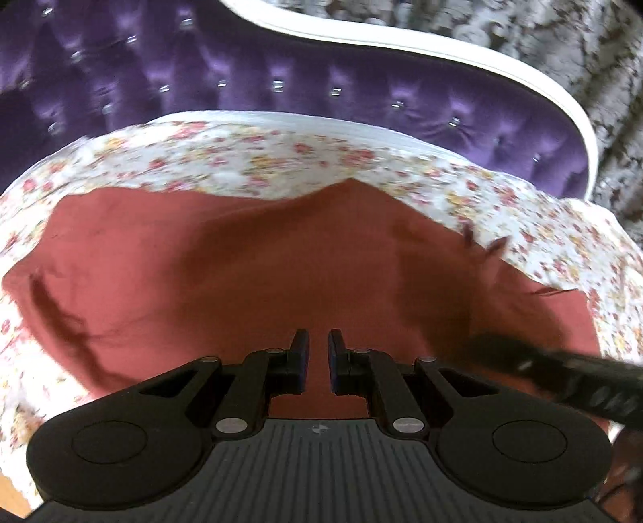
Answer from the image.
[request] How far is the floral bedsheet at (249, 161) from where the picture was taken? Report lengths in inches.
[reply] 13.2 in
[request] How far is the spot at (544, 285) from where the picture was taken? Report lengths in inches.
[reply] 10.9 in
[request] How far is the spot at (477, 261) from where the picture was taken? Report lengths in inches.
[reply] 9.8 in
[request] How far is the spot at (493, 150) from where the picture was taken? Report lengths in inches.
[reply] 16.6 in
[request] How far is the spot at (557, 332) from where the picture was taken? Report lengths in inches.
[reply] 8.3 in
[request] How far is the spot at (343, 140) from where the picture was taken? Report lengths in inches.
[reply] 15.4 in
